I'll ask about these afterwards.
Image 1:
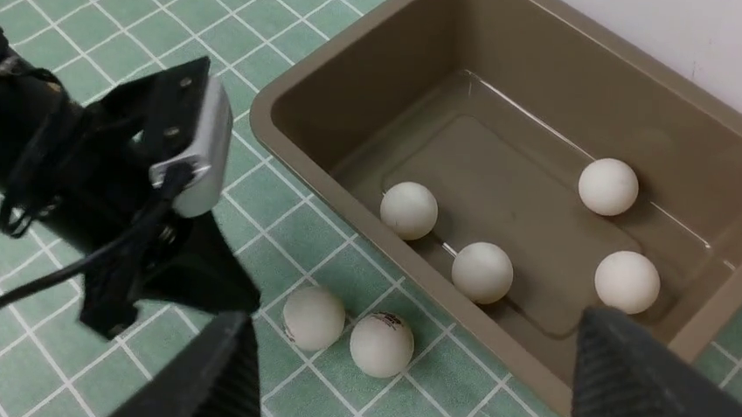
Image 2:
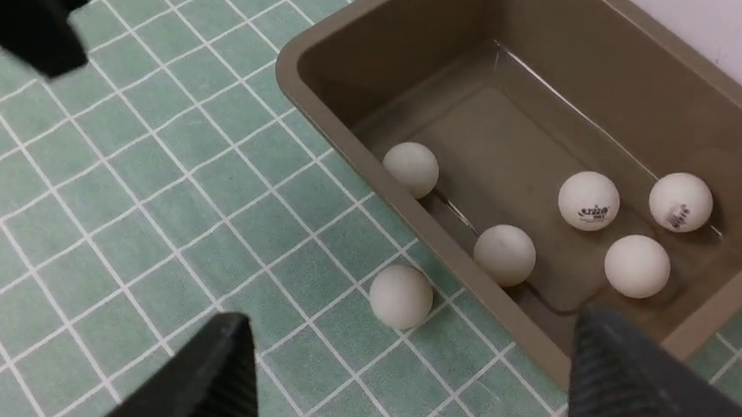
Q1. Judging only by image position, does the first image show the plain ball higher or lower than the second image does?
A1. Higher

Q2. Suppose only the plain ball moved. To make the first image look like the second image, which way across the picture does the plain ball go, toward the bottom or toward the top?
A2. Toward the bottom

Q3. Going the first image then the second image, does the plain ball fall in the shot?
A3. Yes

